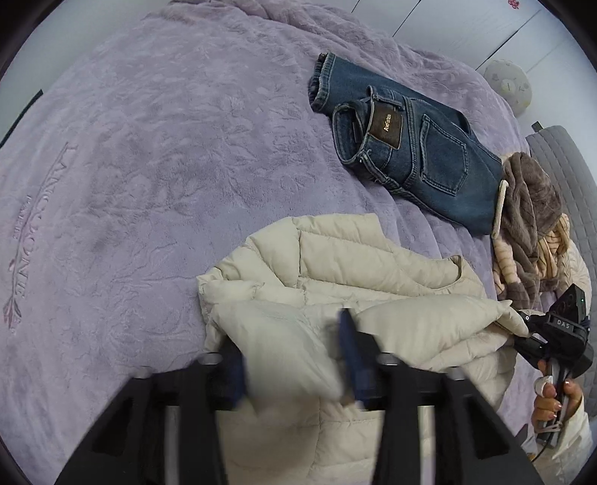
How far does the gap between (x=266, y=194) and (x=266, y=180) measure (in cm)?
1.8

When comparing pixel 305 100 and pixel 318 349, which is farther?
pixel 305 100

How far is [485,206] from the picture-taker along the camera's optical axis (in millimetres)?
343

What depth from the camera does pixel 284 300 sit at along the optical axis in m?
0.16

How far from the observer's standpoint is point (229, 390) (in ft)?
0.22

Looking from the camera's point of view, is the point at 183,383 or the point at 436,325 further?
the point at 436,325

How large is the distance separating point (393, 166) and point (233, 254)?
0.763ft

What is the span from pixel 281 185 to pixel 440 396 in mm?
233

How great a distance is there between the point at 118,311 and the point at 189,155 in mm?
173

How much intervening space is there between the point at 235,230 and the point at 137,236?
0.10 metres

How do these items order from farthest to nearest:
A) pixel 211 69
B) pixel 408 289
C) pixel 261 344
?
pixel 211 69
pixel 408 289
pixel 261 344

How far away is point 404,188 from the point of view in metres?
0.30

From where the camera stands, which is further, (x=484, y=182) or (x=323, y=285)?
(x=484, y=182)

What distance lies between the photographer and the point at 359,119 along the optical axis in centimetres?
29.5

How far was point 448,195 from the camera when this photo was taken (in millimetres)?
338

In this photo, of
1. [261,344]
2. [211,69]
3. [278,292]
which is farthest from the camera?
[211,69]

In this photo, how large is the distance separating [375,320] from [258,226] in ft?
0.47

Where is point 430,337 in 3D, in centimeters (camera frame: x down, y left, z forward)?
(6.2, -8.7, 12.6)

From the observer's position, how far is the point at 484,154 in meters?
0.35

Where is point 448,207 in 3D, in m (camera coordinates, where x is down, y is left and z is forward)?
(-0.063, -0.255, 0.332)

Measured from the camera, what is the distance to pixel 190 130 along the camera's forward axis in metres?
0.23

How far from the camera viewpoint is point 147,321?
160 millimetres

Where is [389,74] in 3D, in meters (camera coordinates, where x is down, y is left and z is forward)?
(-0.470, -0.249, 0.481)
